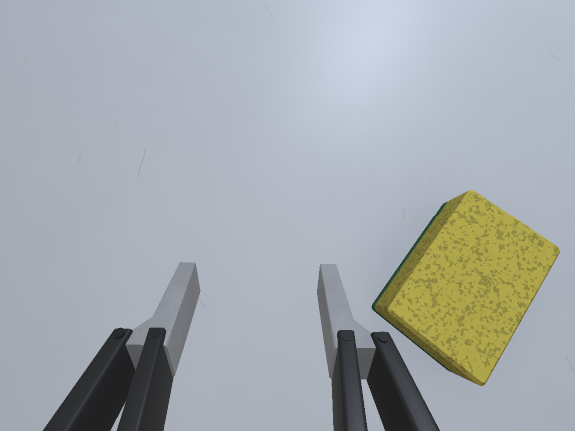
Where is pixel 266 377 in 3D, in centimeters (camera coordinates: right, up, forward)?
(-1.4, -10.2, 19.3)

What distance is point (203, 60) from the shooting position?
0.807 ft

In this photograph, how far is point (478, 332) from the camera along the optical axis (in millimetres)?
174

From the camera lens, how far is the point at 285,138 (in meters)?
0.233

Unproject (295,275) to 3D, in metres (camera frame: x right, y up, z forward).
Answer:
(0.006, -0.041, 0.209)

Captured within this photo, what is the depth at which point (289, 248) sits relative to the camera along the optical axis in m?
0.213

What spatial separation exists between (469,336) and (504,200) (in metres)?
0.112

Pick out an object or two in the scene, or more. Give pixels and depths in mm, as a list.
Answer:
- sponge [467,284]: 180 mm

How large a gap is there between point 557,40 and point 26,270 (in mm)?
455

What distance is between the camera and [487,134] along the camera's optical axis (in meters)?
0.241

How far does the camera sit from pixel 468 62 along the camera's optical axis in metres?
0.256

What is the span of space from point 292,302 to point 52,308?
0.160m

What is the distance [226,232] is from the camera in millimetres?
213

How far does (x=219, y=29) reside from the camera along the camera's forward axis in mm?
254

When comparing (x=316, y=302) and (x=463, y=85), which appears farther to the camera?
(x=463, y=85)

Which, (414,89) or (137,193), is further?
(414,89)

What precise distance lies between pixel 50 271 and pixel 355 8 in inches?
12.59
